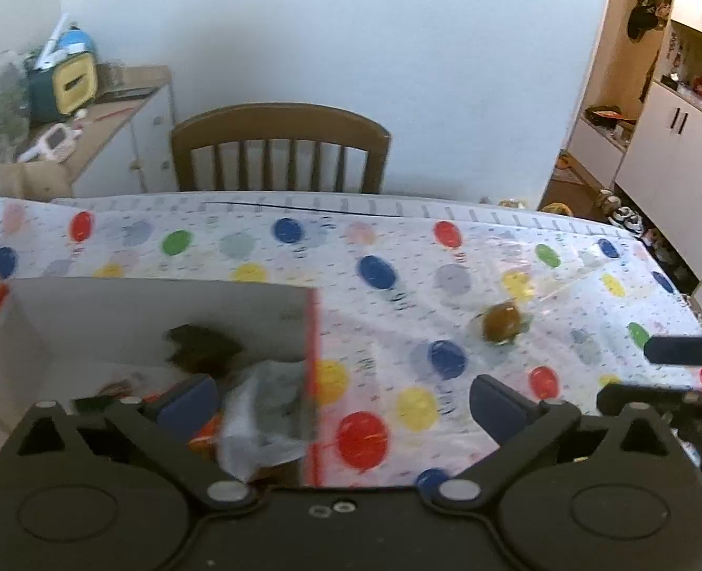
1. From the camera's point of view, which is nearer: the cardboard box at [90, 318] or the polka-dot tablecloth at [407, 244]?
The cardboard box is closest.
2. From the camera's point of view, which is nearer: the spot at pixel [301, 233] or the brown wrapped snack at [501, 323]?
The brown wrapped snack at [501, 323] is closest.
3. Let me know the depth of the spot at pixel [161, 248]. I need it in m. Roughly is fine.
I'd say 0.44 m.
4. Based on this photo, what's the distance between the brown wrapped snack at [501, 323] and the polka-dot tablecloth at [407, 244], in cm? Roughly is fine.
About 16 cm, straight-line.
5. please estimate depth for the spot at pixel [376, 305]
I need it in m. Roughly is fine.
Close to 0.41 m.
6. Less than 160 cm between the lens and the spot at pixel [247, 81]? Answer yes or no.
Yes.
